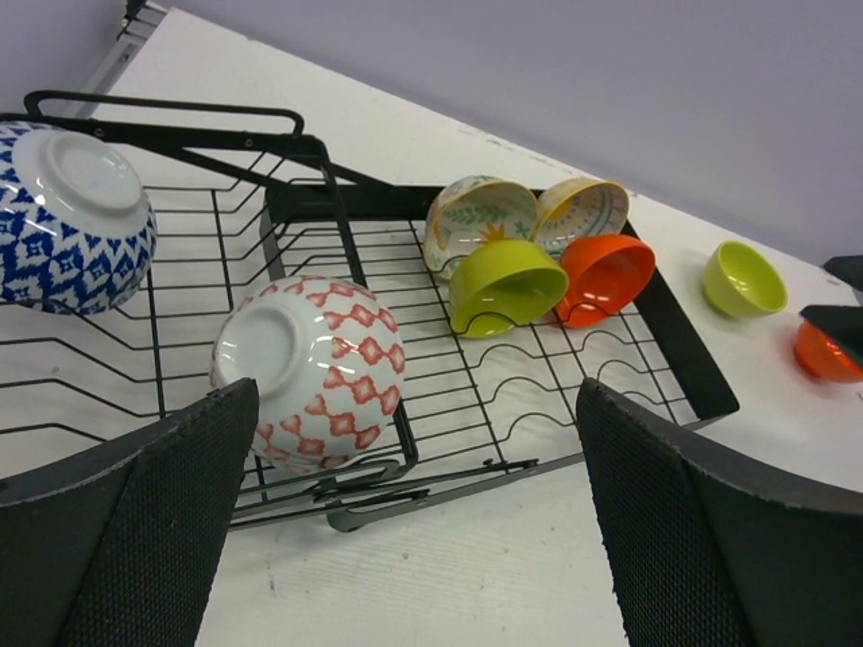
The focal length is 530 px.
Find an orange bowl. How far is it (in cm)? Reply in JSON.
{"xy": [610, 268], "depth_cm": 54.2}
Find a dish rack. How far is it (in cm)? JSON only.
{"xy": [456, 430], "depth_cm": 44.4}
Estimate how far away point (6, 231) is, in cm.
24.2
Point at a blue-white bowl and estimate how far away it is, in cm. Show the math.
Location: (76, 212)
Edges: (78, 134), (78, 312)
Size in pixels = 312 − 134 = 178 px
Real size ≈ 9.4 cm
Depth = focal length × real size / size in pixels = 530 × 9.4 / 178 = 28.0 cm
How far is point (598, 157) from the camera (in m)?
0.748
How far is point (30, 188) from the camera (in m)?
0.247
